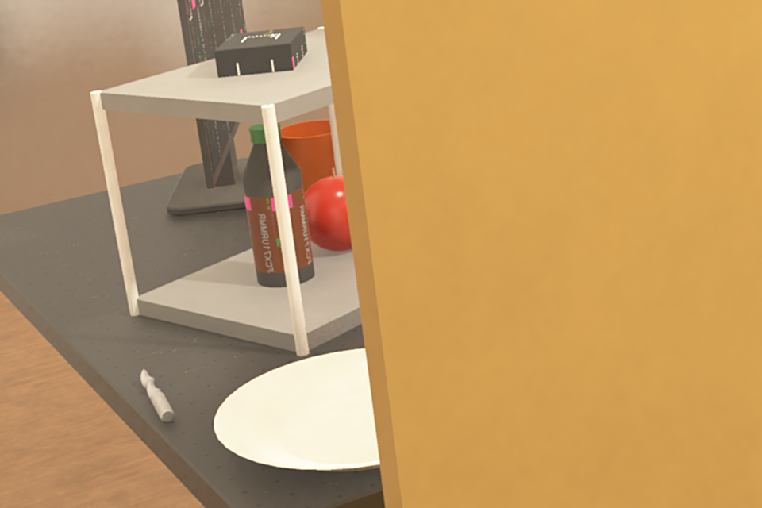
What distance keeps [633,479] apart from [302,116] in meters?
3.88

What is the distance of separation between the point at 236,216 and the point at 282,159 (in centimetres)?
35.2

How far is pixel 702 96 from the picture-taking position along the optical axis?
71.7 cm

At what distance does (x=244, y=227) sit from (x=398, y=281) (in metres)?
0.99

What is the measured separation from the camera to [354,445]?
1046 millimetres

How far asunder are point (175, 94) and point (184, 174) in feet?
1.97

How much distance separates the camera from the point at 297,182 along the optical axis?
1.35 m

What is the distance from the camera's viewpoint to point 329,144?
5.200 ft

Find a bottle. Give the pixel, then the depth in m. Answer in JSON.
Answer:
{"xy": [267, 215], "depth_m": 1.345}

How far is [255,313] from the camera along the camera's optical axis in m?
1.30

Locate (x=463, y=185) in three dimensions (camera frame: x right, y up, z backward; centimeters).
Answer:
(3.8, 3.2, -66.3)

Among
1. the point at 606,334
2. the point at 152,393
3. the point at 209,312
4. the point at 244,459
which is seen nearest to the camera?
the point at 606,334

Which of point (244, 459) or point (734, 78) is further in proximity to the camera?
point (244, 459)

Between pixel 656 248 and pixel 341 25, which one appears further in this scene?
pixel 656 248

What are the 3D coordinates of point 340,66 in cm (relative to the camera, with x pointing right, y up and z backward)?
(-1.8, 8.3, -62.9)

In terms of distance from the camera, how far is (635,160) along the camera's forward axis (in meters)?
0.71

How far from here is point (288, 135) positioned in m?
1.64

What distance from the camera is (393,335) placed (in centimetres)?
66.3
